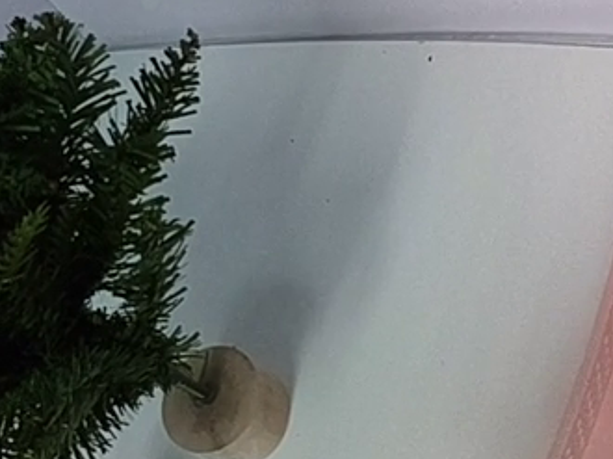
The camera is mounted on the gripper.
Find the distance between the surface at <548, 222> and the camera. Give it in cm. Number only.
42.1
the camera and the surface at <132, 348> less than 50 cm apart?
yes
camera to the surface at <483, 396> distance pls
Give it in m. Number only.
0.381
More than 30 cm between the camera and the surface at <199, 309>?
yes
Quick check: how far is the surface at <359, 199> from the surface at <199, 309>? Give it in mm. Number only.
154
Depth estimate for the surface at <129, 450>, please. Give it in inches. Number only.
18.2
